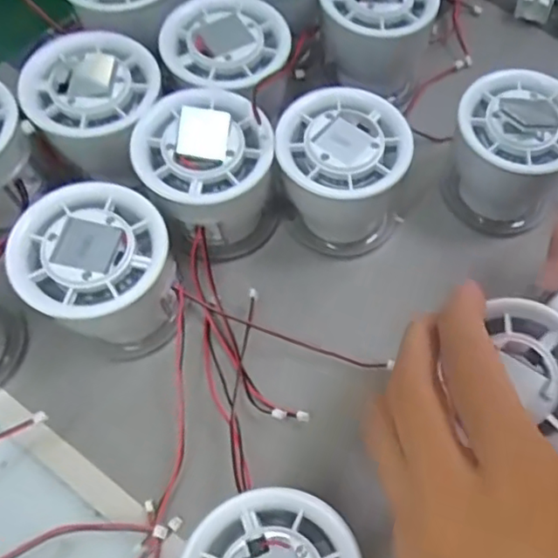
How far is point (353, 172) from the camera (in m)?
0.252
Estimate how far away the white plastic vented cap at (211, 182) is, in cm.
27.5
